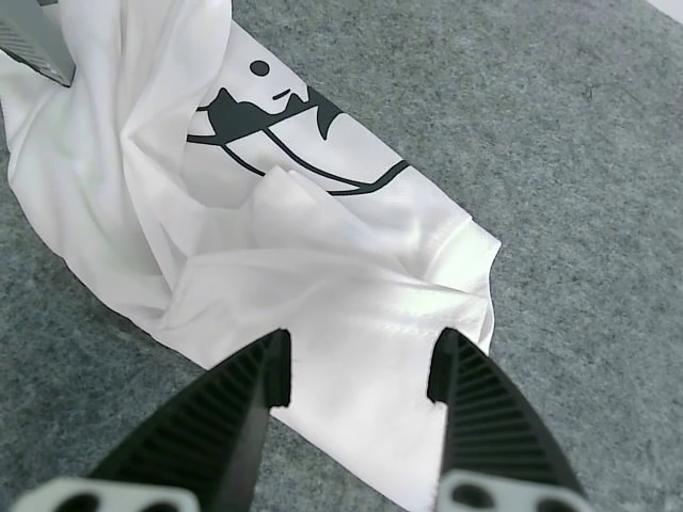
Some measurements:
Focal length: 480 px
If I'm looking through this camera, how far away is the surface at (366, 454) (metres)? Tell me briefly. The range from the camera to the surface at (366, 454) is 0.16 m.
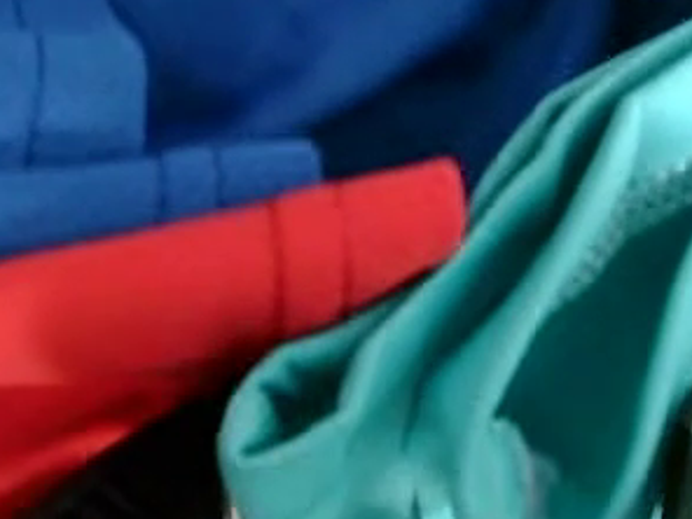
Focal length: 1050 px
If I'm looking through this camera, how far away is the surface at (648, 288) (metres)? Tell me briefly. The range from the camera to the surface at (648, 288) is 0.12 m.
